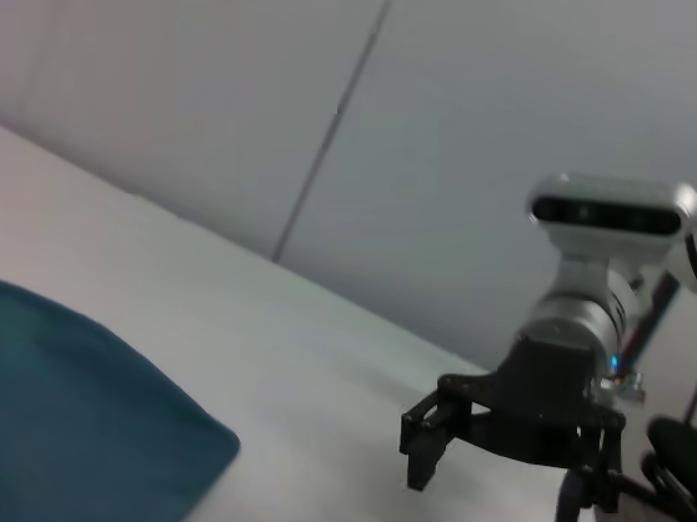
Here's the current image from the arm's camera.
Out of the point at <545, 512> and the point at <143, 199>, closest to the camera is the point at <545, 512>.
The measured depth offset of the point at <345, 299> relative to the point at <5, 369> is 457 mm.
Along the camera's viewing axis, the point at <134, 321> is 560 mm out.
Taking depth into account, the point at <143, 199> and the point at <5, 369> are 521 mm apart.
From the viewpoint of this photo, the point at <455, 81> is 858 mm away.
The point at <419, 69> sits 862 mm from the camera.
